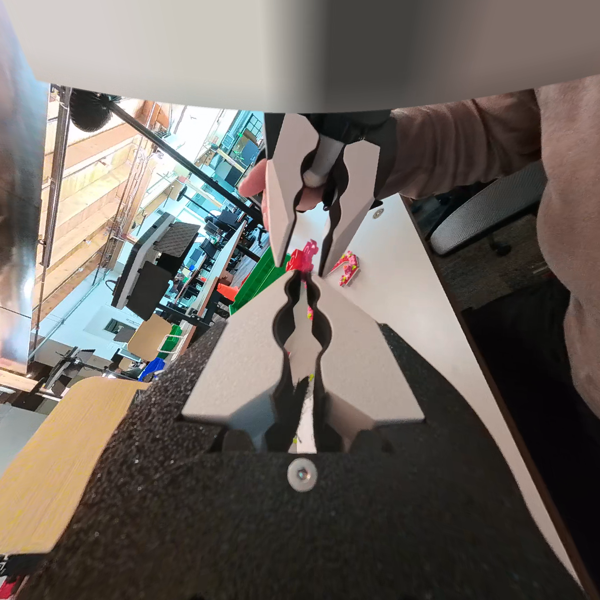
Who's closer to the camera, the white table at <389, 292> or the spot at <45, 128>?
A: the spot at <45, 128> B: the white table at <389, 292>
B

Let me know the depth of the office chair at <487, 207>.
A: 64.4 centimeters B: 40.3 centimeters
B

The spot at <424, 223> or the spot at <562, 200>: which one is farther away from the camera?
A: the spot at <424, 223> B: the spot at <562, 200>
A

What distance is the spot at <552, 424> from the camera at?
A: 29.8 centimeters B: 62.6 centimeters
A

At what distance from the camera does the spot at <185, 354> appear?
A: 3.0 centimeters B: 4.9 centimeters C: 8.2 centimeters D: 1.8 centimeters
C

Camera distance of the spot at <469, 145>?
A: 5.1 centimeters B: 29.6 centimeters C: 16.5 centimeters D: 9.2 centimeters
B

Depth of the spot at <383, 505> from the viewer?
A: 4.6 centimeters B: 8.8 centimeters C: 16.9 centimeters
A

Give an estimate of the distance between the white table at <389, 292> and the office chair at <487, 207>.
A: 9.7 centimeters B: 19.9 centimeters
B

